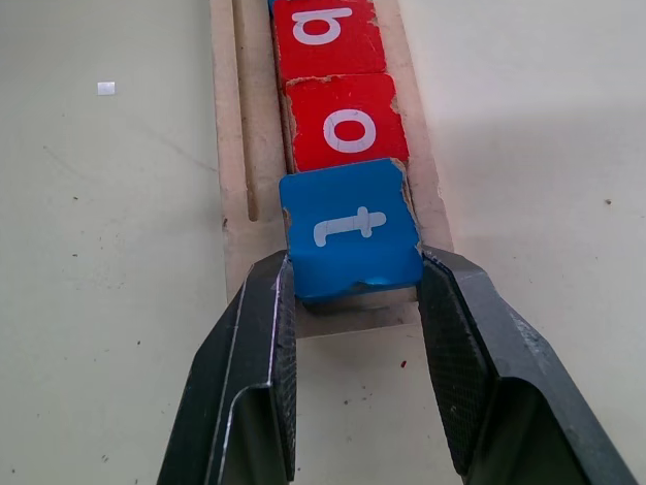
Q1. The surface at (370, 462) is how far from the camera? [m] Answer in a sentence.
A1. From where the picture was taken, the surface at (370, 462) is about 0.089 m away.

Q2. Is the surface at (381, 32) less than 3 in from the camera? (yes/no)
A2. no

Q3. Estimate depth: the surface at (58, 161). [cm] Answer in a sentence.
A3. The surface at (58, 161) is at a depth of 12.1 cm.

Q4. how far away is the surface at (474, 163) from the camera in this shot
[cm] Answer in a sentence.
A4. Along the camera's viewing axis, the surface at (474, 163) is 12.0 cm out.

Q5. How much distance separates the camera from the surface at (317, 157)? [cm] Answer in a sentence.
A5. In camera coordinates, the surface at (317, 157) has a depth of 10.6 cm.

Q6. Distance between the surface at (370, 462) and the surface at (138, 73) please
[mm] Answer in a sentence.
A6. As the crow flies, the surface at (370, 462) to the surface at (138, 73) is 130 mm.

